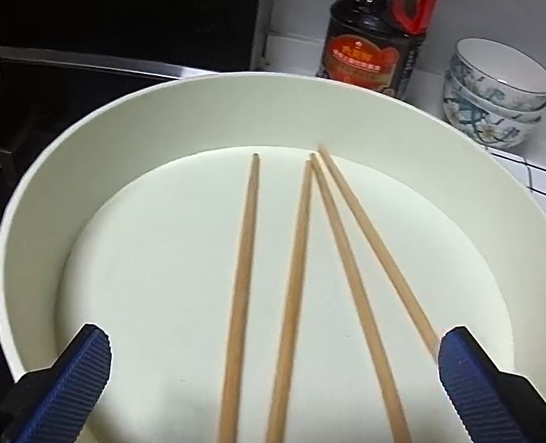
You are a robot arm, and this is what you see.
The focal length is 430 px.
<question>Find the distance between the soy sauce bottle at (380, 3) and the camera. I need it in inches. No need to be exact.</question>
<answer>Approximately 14 in.</answer>
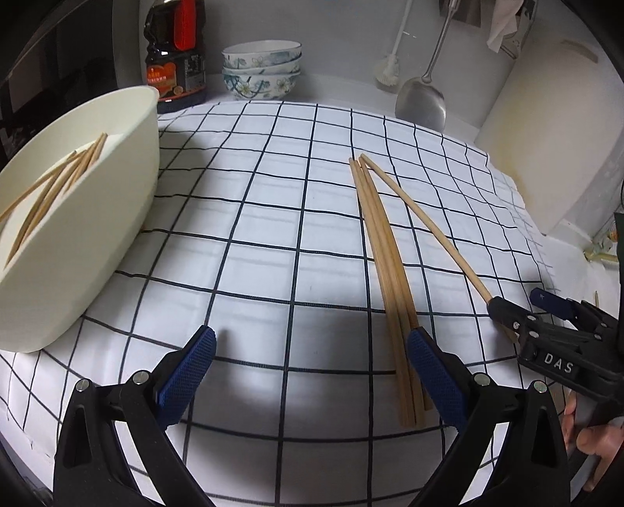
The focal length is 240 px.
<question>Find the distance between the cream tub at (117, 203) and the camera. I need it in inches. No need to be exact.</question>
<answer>Approximately 4 in.</answer>
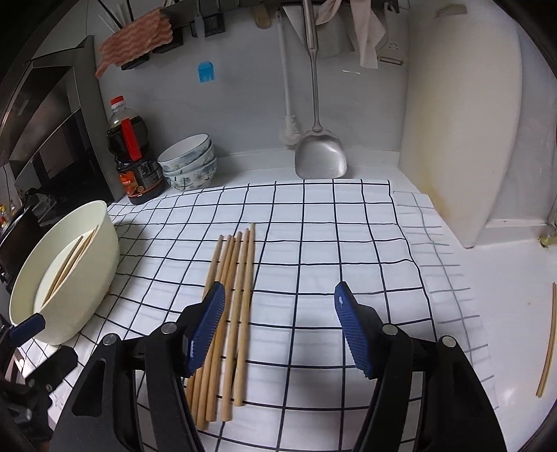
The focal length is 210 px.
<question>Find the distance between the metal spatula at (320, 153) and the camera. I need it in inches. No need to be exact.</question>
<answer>Approximately 14 in.</answer>
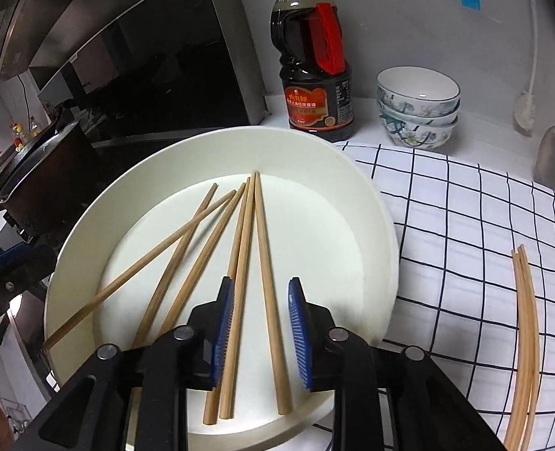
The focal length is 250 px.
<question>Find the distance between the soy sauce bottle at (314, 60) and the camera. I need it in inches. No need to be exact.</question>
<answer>Approximately 10 in.</answer>
